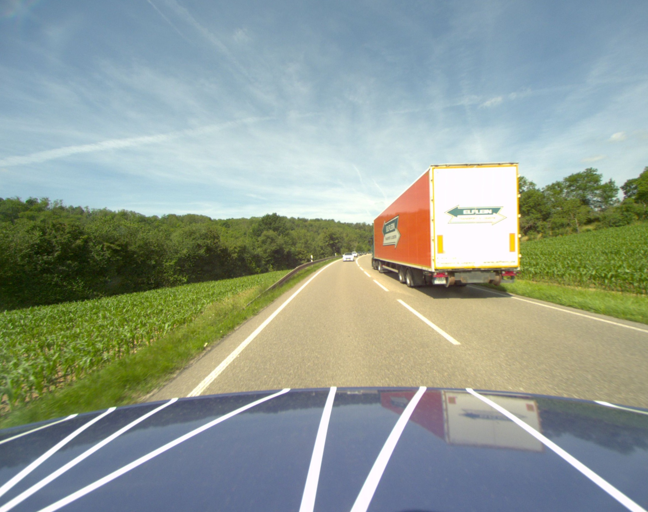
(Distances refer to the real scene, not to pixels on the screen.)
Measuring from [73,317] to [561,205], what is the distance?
2105 centimetres

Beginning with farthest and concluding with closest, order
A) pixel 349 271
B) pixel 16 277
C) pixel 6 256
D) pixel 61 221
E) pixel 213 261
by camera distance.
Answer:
pixel 213 261 > pixel 61 221 > pixel 16 277 > pixel 6 256 > pixel 349 271

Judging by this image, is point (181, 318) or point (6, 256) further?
point (6, 256)

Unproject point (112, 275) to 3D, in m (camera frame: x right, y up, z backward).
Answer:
(-24.99, -2.35, -32.41)

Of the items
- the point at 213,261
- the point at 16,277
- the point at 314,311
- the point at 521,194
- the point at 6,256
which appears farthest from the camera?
the point at 213,261

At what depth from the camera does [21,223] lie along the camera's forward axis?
84.2ft

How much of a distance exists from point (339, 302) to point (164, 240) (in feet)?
127

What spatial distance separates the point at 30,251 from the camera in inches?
1029

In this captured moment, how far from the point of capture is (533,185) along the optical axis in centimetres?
585

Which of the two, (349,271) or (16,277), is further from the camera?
(16,277)

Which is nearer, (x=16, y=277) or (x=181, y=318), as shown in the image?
(x=181, y=318)

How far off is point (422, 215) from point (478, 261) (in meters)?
2.87

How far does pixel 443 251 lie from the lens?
6.77 m

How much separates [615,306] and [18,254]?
40.2 m

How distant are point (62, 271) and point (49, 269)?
1.53m

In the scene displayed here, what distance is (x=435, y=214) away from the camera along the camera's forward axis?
7.29 meters

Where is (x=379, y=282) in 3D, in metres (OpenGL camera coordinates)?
(2.97, -1.40, -13.82)

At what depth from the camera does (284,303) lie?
889 cm

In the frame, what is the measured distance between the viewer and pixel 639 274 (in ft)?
33.4

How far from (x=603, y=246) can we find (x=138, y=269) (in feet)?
169

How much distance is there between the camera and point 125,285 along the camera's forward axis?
33731 millimetres

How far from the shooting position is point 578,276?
1318 cm

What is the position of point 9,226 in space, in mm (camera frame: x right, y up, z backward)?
(-29252, 2726, -25942)
